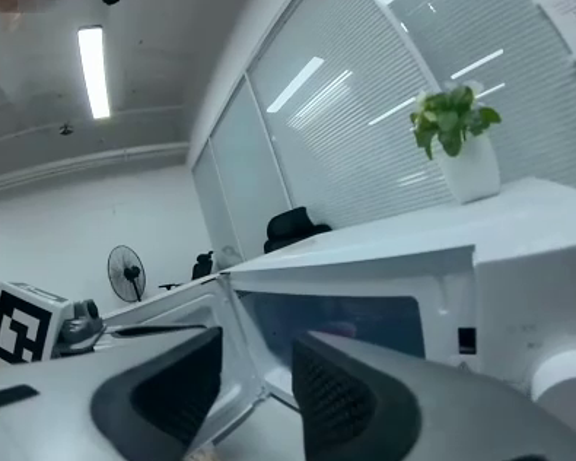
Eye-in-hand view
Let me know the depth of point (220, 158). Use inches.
Estimated at 90.9 inches.
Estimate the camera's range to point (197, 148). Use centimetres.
Somewhere near 276.7 centimetres.
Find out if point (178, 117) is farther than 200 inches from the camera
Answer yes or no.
No
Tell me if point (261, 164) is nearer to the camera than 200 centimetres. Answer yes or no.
Yes
